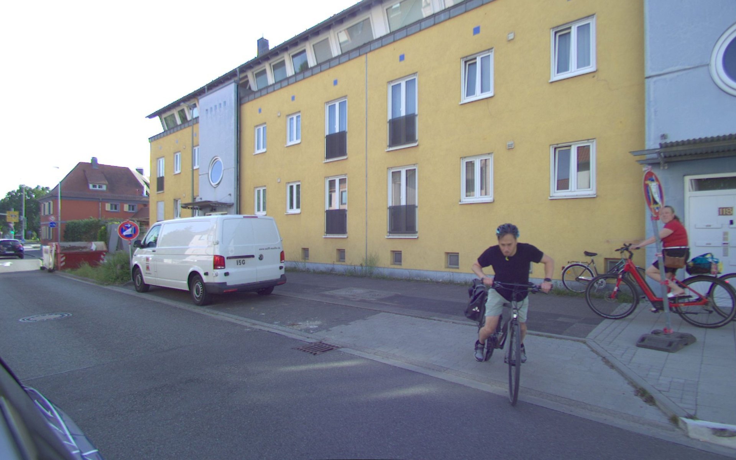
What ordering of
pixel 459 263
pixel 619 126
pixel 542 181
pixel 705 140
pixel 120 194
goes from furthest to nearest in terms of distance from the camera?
pixel 120 194
pixel 459 263
pixel 542 181
pixel 619 126
pixel 705 140

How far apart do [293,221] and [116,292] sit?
6.72 m

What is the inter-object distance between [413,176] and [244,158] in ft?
30.8

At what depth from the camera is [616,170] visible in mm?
8369

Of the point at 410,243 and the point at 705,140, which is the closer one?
the point at 705,140

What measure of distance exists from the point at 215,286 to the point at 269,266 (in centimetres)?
127

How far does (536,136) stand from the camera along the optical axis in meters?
9.46

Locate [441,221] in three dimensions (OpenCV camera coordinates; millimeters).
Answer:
(2307, -201, 11210)

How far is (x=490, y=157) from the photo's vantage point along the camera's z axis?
10322 millimetres

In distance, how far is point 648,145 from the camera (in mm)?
7967

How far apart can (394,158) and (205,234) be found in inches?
255

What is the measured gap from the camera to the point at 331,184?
48.2 ft

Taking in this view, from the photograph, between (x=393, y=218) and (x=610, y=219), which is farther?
(x=393, y=218)

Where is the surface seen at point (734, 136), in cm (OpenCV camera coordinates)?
(600, -144, 617)

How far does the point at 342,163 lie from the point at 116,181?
46.5m

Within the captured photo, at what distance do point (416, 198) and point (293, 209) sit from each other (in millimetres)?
5751

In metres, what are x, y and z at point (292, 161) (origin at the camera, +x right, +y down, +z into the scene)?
(-2.88, -2.71, 15.78)

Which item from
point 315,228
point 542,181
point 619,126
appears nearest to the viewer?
point 619,126

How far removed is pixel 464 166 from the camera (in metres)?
10.8

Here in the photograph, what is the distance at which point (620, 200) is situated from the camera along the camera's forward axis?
8333mm

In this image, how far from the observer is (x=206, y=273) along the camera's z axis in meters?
7.91

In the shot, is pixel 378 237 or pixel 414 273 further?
pixel 378 237

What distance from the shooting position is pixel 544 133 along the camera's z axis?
9.35 metres
